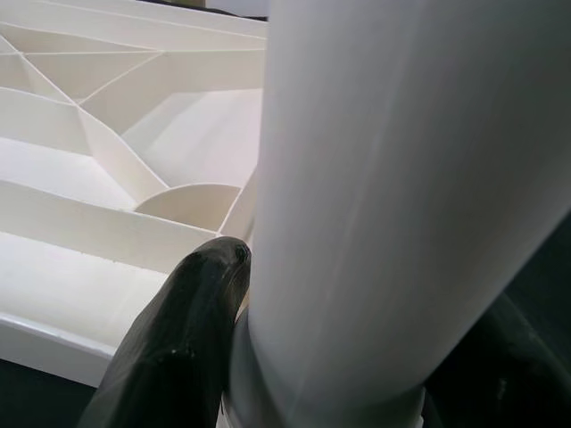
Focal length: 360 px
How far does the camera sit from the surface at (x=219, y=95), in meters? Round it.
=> 0.27 meters
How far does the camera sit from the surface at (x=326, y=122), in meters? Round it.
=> 0.05 meters
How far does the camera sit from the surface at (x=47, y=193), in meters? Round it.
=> 0.14 meters
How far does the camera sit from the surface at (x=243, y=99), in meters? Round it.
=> 0.26 meters
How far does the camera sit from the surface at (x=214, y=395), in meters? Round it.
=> 0.06 meters
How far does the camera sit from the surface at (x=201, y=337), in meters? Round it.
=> 0.06 meters
